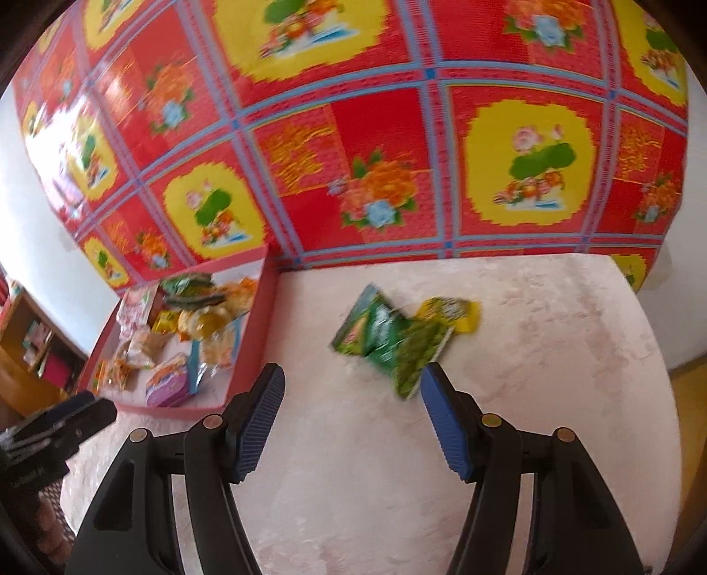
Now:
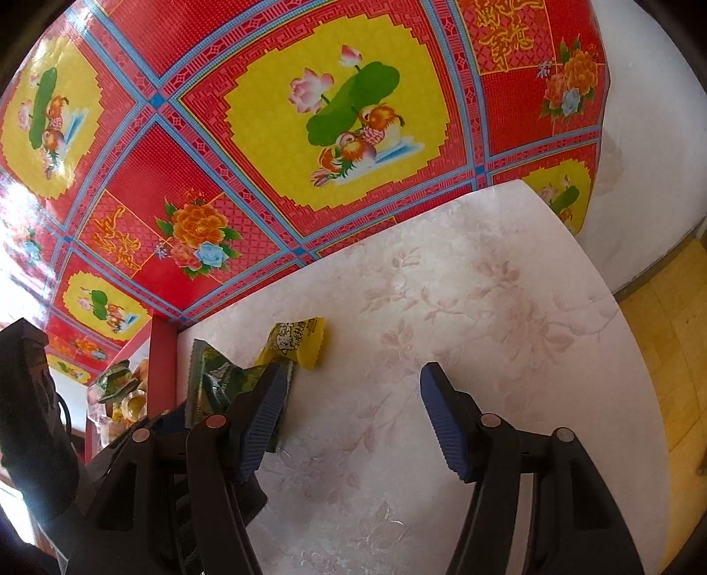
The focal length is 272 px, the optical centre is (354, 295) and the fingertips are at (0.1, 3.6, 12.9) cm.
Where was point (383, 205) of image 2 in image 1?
[521, 237]
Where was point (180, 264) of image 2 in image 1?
[344, 207]
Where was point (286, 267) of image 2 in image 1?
[428, 253]
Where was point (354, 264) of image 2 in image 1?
[494, 270]
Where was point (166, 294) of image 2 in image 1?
[302, 228]
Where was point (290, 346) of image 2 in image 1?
[455, 315]
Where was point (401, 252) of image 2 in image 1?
[529, 273]
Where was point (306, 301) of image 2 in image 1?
[453, 284]
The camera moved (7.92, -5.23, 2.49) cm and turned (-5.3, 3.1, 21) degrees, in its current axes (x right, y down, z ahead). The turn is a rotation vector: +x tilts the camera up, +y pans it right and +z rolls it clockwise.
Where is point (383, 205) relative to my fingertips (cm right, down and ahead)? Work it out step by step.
Match in image 1: (521, 237)
Lens distortion: too large to triangulate
Depth ≈ 16.0 cm
Right of the camera ≈ 1.8 cm
Down from the camera ≈ -5.5 cm
Offset = (right, down, depth) - fingertips = (1.8, -5.5, 16.0) - (0.1, 3.6, 12.9) = (1.7, -9.1, 3.1) cm
If I closed now, would that point be between the fingertips? no
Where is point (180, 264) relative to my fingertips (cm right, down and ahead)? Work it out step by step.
Match in image 1: (344, 207)
Lens distortion: too large to triangulate
Depth ≈ 16.4 cm
Right of the camera ≈ -12.3 cm
Down from the camera ≈ -2.2 cm
Offset = (right, down, depth) - fingertips = (-12.3, -2.2, 16.4) - (0.1, 3.6, 12.9) = (-12.4, -5.8, 3.5) cm
If I closed now, would that point be between the fingertips? no
